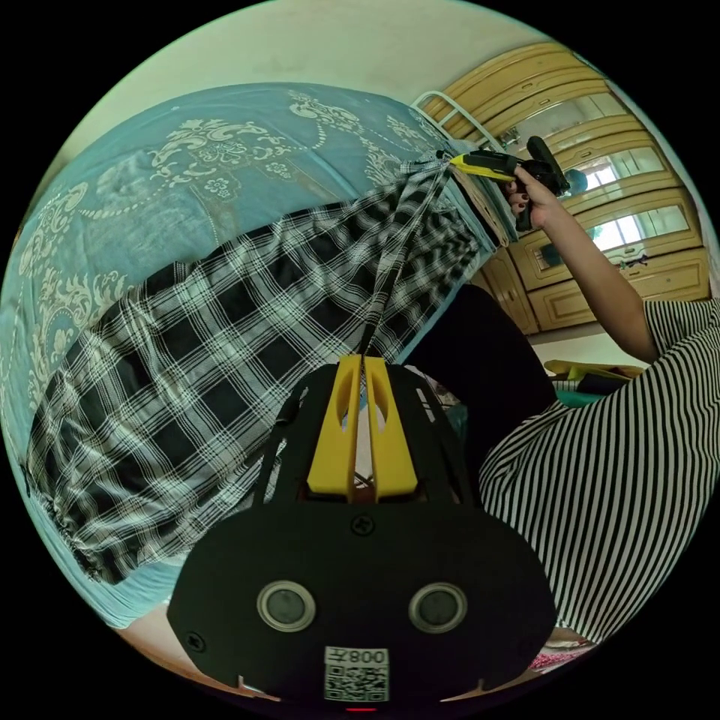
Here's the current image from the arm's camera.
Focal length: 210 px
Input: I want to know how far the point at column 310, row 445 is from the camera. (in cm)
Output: 7.3
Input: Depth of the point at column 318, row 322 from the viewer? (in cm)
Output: 24.4
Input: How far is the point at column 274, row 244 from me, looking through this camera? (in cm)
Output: 22.3
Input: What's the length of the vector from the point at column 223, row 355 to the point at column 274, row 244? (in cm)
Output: 14.9
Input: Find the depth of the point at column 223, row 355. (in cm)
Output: 18.8
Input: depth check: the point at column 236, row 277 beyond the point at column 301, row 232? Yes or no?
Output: no
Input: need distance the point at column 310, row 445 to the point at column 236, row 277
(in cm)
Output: 21.9
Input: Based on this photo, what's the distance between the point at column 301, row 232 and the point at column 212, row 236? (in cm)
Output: 11.7
